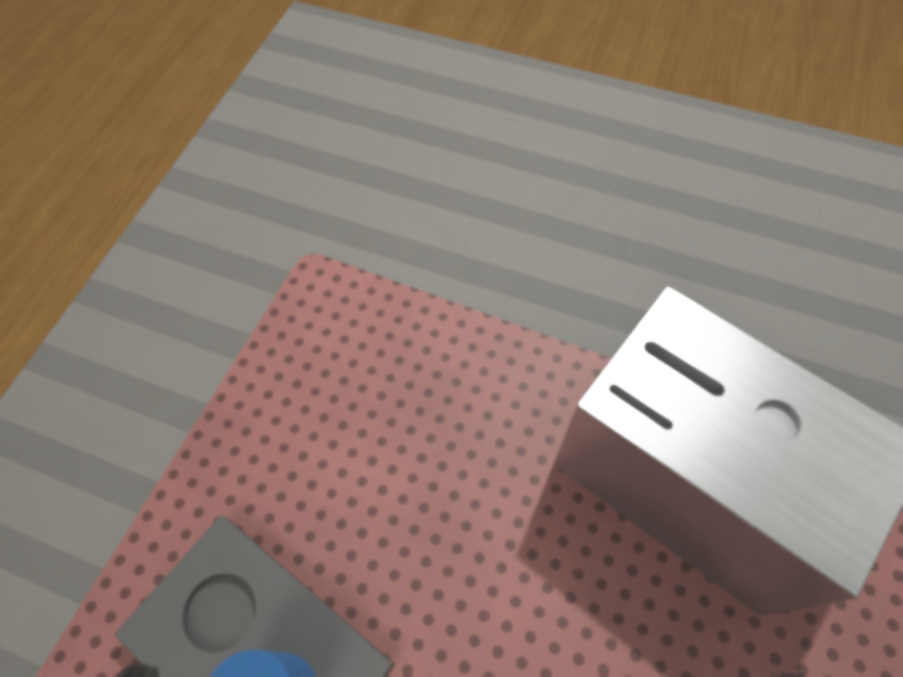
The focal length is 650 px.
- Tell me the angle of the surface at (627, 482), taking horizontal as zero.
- around 90°
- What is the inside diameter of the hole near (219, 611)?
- around 3 centimeters
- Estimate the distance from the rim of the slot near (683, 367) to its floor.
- around 1 centimeter
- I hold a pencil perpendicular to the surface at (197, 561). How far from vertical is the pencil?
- around 0°
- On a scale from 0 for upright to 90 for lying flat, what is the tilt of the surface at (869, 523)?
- around 90°
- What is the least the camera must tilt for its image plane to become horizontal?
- around 27°
